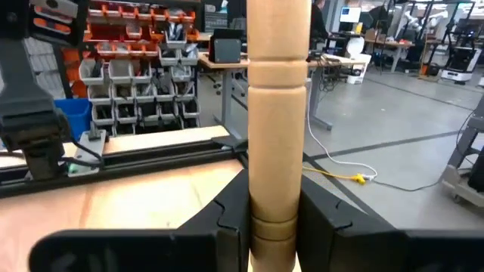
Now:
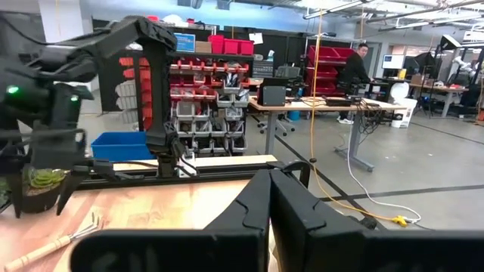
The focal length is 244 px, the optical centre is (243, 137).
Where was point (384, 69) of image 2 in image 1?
[341, 23]
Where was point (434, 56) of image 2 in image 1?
[387, 10]
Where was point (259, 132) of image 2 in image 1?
[215, 94]
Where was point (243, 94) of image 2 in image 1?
[191, 50]
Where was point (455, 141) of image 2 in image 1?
[403, 95]
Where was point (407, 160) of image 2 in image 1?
[363, 116]
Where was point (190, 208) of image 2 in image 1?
hidden
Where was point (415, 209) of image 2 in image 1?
[372, 165]
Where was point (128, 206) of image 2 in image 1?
out of view
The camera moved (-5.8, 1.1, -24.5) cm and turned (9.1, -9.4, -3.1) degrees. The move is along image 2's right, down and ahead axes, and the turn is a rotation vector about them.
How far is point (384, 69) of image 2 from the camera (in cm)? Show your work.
Same point in image 1: (341, 23)
Lens distortion: small
Corrected for the turn = (341, 23) rotated by (-9.1, 9.4, 3.1) degrees = (389, 67)
Parallax in x = 389 - 384 = 5 px, too small to triangulate
Estimated depth ≈ 514.9 cm
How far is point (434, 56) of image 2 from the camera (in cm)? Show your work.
Same point in image 1: (387, 10)
Lens distortion: small
Corrected for the turn = (387, 10) rotated by (-9.1, 9.4, 3.1) degrees = (441, 53)
Parallax in x = 441 - 434 = 7 px, too small to triangulate
Estimated depth ≈ 525.8 cm
